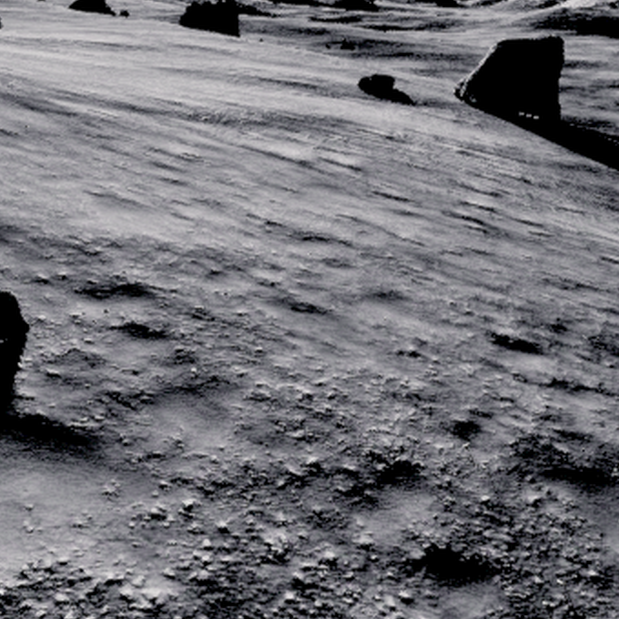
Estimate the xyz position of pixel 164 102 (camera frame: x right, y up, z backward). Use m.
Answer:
(-5.22, 7.51, -20.62)

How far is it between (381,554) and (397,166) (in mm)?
15168

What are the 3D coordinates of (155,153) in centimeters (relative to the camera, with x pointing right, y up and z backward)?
(-358, 366, -1339)

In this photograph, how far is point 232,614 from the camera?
4307 mm

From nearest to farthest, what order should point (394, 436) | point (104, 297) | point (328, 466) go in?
point (328, 466)
point (394, 436)
point (104, 297)

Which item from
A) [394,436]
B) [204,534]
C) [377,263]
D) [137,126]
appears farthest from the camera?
[137,126]

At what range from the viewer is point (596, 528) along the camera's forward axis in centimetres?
603

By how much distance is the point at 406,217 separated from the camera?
539 inches

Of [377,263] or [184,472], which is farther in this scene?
[377,263]

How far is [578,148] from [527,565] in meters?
35.9

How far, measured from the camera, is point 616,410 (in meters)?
8.13

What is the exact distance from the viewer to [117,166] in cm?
1194

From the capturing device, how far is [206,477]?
17.6ft

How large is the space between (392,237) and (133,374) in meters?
7.20

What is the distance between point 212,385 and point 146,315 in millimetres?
1470

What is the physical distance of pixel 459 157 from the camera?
912 inches

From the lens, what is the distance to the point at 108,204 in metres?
9.94

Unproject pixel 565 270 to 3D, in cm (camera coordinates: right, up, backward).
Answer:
(579, 92, -1306)

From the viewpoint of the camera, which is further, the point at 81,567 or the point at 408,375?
the point at 408,375

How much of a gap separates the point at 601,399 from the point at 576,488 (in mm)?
2289

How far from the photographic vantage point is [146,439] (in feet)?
18.2

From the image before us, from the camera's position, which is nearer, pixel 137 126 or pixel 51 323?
pixel 51 323

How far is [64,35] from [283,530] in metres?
63.1
